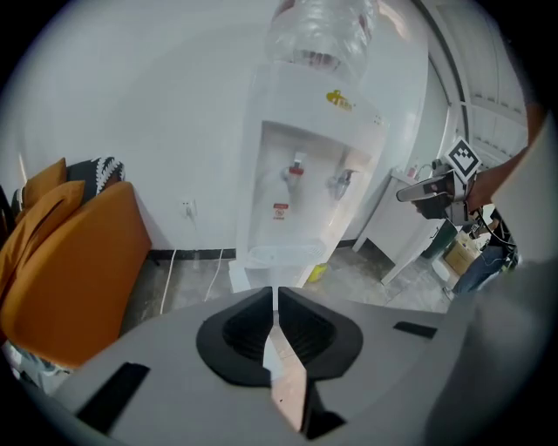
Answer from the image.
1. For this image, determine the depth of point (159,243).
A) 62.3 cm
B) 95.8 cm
A
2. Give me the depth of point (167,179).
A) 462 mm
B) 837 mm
A
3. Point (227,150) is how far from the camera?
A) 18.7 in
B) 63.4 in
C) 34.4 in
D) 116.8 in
A
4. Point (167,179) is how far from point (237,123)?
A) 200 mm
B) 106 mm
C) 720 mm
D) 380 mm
D
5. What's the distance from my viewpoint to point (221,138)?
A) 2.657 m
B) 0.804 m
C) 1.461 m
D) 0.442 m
D
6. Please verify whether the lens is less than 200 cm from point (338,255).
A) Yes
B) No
A
